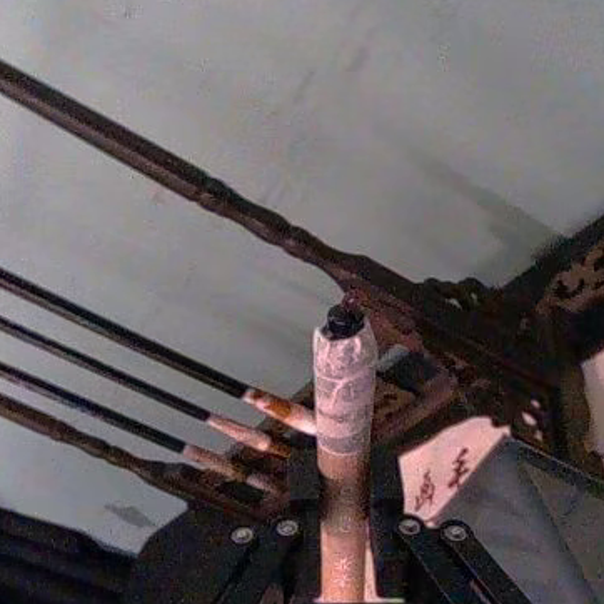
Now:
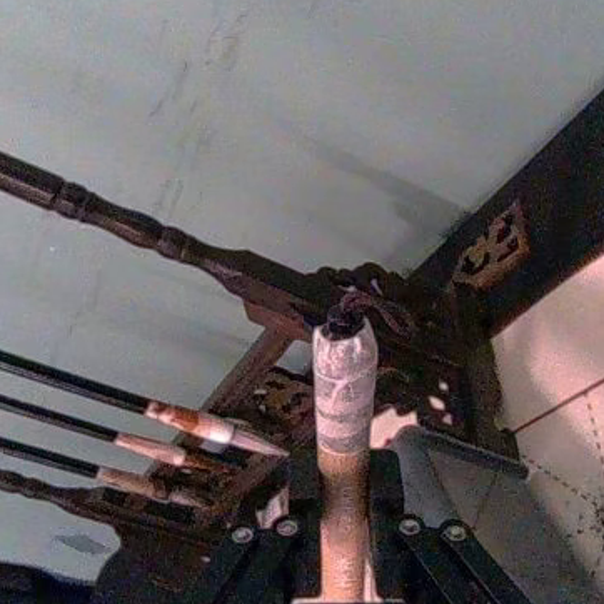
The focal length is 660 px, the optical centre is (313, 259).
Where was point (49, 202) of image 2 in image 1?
[193, 194]
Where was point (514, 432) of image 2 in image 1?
[602, 456]
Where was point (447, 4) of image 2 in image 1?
[575, 35]
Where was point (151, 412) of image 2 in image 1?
[248, 398]
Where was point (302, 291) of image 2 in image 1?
[411, 298]
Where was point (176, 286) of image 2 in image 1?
[265, 279]
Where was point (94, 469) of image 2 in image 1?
[180, 445]
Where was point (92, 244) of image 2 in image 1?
[193, 232]
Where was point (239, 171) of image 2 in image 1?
[345, 176]
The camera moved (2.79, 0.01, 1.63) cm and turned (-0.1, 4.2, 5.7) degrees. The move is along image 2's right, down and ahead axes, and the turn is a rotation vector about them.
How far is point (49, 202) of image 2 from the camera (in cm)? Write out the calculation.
In image 1: (193, 194)
Lens distortion: small
Corrected for the turn = (193, 194) rotated by (0.1, -4.2, -5.7) degrees = (136, 207)
Disparity in x = 136 − 49 = 87 px
Pixels from centre = 136 − 313 = -177 px
Depth = (focal length × move right − pixels from centre × move ahead) ÷ disparity = (660 × 2.79 − (-177) × 1.63) ÷ 87 = (1841.4 − (-288.51)) ÷ 87 = 2129.91 ÷ 87 = 24.5 cm
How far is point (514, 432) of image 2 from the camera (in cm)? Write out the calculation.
In image 1: (602, 456)
Lens distortion: small
Corrected for the turn = (602, 456) rotated by (0.1, -4.2, -5.7) degrees = (563, 423)
Disparity in x = 563 − 514 = 49 px
Pixels from centre = 563 − 313 = 250 px
Depth = (focal length × move right − pixels from centre × move ahead) ÷ disparity = (660 × 2.79 − 250 × 1.63) ÷ 49 = (1841.4 − 407.5) ÷ 49 = 1433.9 ÷ 49 = 29.3 cm
